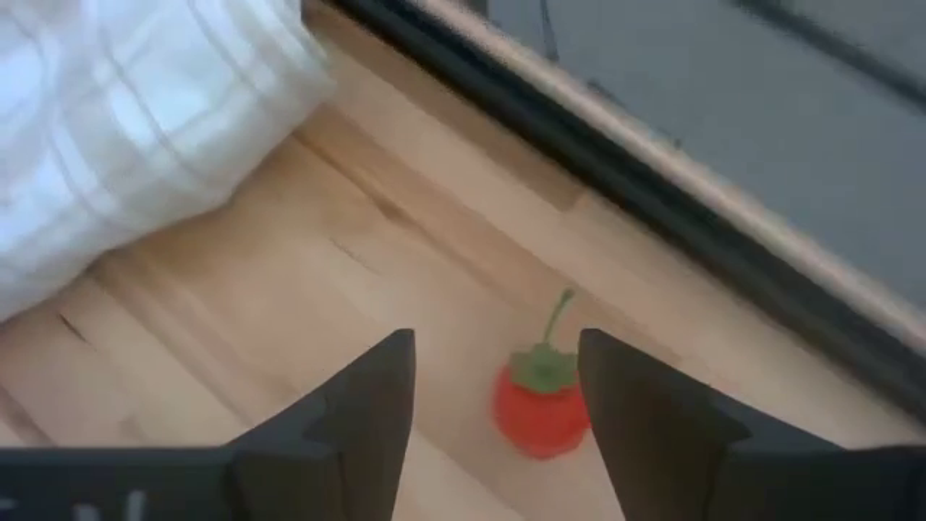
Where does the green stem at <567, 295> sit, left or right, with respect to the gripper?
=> right
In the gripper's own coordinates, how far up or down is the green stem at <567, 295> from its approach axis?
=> down: 3.2 cm
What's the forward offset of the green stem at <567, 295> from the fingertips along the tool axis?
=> about 9.5 cm
